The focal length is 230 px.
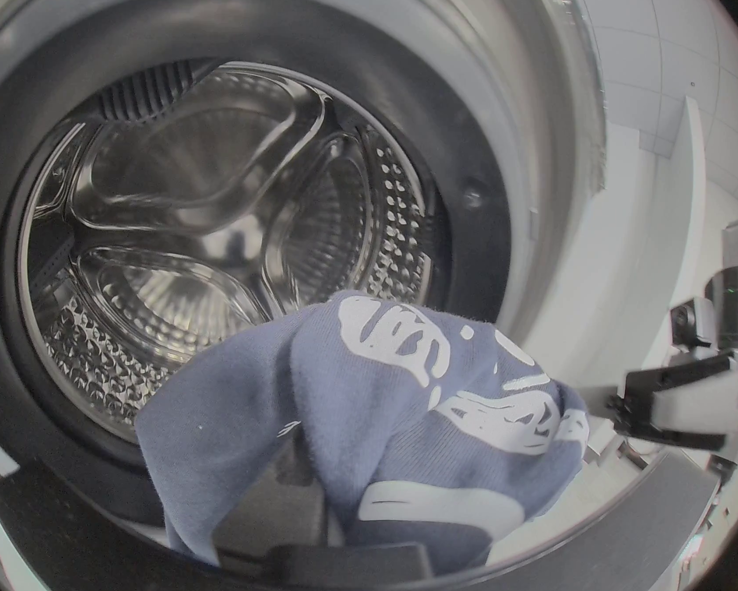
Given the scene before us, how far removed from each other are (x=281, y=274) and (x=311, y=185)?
0.15m

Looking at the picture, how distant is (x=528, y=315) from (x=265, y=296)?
1.210 ft

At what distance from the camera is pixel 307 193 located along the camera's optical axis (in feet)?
1.04

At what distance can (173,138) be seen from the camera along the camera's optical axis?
186mm

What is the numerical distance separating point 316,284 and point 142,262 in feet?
0.95

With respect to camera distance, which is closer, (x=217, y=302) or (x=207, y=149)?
(x=207, y=149)

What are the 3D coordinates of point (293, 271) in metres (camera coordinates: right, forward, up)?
(-0.126, 0.365, 0.039)

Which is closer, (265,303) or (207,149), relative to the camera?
(207,149)

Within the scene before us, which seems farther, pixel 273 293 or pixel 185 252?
pixel 273 293

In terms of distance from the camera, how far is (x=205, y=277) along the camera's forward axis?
293mm

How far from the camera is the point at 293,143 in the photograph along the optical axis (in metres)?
0.27

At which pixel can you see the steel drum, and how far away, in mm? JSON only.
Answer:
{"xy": [215, 241], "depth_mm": 274}

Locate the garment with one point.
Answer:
(418, 434)

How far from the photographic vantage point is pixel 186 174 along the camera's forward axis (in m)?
0.21

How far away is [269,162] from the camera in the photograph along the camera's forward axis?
263 mm

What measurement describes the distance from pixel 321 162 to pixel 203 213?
0.19 meters

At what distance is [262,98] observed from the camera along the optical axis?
0.731 ft

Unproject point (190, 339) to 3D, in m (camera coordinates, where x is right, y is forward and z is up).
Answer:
(-0.285, 0.303, -0.077)

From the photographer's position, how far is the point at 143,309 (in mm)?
246
